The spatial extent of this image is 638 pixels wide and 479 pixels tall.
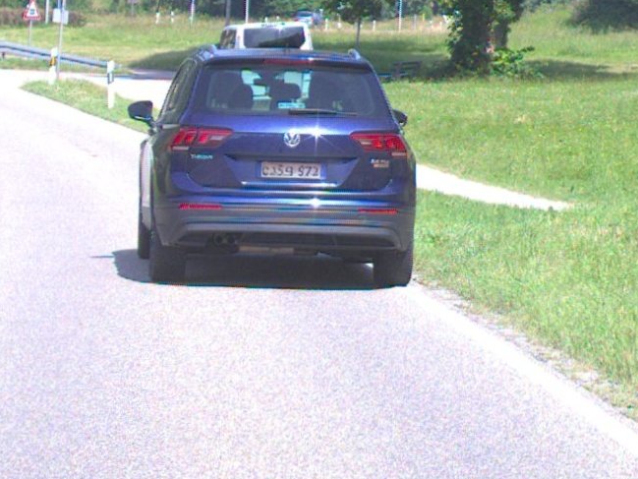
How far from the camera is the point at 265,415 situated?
1471 cm

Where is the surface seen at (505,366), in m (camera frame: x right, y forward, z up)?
(0.96, 17.32, -0.65)

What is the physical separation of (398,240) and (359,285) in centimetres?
160

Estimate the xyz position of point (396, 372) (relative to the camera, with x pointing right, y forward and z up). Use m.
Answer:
(0.39, 16.97, -0.66)

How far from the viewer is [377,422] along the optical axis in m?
14.5

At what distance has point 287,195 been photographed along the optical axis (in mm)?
21949

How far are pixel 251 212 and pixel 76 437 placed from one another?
8.04 m

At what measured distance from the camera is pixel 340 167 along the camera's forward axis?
21984 mm

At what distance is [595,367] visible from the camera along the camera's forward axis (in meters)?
17.6

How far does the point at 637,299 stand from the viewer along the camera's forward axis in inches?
762

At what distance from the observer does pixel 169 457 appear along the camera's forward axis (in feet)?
42.9

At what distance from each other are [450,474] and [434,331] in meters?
6.68

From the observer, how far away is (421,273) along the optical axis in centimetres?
2235

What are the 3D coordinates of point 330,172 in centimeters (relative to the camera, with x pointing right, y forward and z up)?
(8, 2212, 44)

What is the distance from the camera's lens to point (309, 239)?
22.0m
